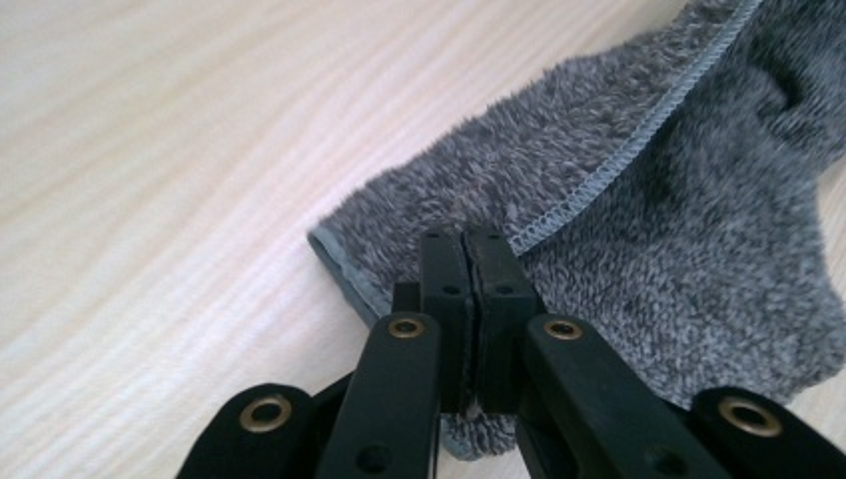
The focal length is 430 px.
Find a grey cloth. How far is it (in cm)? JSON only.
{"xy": [721, 120], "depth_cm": 18.9}
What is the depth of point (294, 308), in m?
0.161
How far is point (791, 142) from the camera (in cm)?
18.9
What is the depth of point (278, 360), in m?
0.153
